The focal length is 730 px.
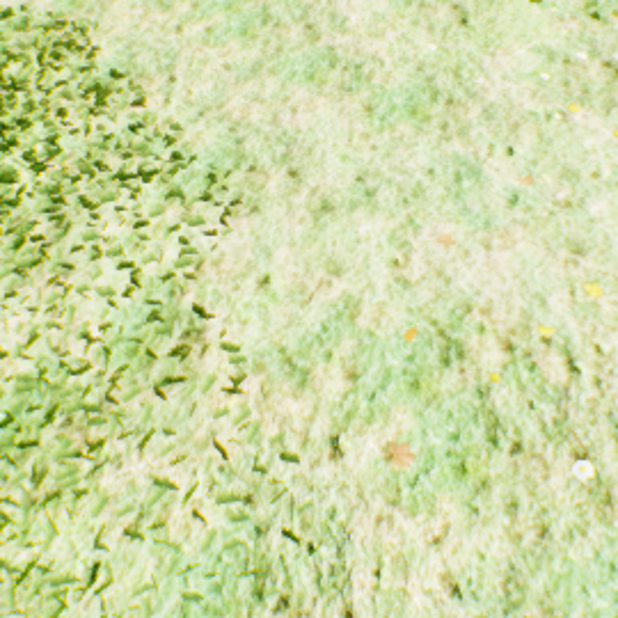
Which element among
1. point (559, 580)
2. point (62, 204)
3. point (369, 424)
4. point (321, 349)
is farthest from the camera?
point (62, 204)

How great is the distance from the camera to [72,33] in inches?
239

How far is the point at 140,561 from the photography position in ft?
11.2

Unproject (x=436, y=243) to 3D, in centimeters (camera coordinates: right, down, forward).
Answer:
(75, -41, 426)

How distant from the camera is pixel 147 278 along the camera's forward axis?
4342 mm

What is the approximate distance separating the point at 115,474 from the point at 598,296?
8.52 feet

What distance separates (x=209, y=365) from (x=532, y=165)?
236 centimetres

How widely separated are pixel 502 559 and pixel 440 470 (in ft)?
1.45

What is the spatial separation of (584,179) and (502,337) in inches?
52.1

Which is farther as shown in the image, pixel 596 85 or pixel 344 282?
pixel 596 85

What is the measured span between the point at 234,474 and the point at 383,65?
10.8 ft

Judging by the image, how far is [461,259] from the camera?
417cm

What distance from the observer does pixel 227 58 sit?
5.62m

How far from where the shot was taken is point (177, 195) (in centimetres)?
472

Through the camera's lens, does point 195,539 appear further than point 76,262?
No

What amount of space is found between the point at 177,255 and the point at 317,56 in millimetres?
2157

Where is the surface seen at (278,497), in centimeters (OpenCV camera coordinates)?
(-13, 80, 348)

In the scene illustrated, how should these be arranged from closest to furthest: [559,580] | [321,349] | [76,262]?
[559,580] < [321,349] < [76,262]

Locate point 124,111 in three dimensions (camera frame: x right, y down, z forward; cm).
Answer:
(-137, -150, 533)

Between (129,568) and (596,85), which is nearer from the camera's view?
(129,568)

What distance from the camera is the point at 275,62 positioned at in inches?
217

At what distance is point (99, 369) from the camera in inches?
154

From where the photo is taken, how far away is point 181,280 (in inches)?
169
